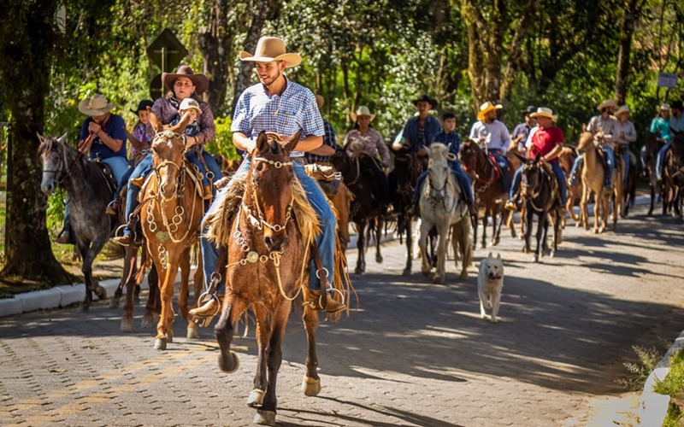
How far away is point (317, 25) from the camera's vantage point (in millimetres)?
30406

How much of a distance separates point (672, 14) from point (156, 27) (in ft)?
77.9

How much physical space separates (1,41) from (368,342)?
7070mm

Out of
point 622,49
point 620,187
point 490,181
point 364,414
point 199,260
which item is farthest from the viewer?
point 622,49

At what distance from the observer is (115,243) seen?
2014 cm

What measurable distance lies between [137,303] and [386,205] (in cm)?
583

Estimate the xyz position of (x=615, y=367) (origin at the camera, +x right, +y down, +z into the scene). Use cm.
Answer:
(299, 169, 1242)

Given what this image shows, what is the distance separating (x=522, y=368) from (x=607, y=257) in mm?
11119

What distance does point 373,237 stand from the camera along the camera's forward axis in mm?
23453

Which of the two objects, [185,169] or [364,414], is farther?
[185,169]

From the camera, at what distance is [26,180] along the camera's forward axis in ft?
54.0

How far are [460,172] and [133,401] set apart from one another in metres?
11.0

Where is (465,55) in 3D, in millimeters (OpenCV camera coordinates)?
(3828, -4888, 35188)

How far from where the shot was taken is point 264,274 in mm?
8789

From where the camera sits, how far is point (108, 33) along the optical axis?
780 inches

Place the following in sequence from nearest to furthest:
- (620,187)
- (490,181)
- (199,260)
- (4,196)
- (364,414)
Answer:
(364,414) < (199,260) < (4,196) < (490,181) < (620,187)

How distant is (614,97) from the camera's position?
38.3m

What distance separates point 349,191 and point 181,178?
5.71 m

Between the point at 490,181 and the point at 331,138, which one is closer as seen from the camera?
the point at 331,138

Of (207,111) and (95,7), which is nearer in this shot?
(207,111)

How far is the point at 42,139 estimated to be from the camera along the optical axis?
49.6 feet

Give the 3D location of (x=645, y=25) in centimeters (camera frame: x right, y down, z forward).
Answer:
(1134, -706, 4250)

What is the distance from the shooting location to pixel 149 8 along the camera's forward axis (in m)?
26.7
